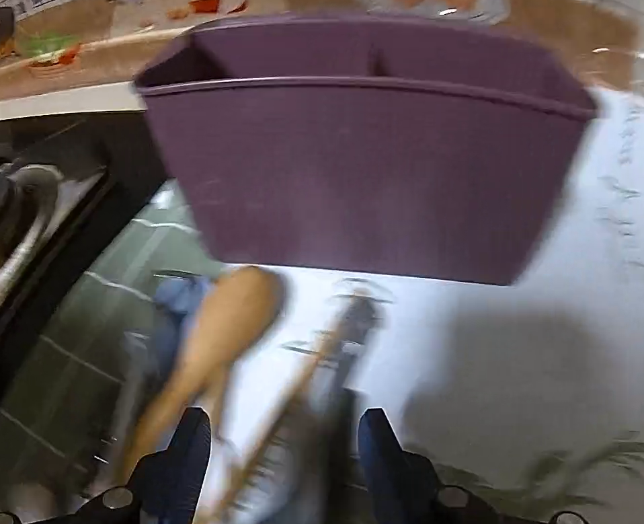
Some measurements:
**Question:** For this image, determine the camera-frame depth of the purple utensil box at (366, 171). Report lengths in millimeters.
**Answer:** Roughly 160 mm

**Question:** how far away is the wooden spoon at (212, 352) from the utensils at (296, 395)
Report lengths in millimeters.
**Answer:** Roughly 41 mm

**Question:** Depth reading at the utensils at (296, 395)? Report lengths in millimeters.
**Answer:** Roughly 172 mm

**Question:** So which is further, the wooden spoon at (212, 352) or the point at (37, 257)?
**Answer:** The point at (37, 257)

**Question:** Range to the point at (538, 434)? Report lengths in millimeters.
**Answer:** Roughly 152 mm

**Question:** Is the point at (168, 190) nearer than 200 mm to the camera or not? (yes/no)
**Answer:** No

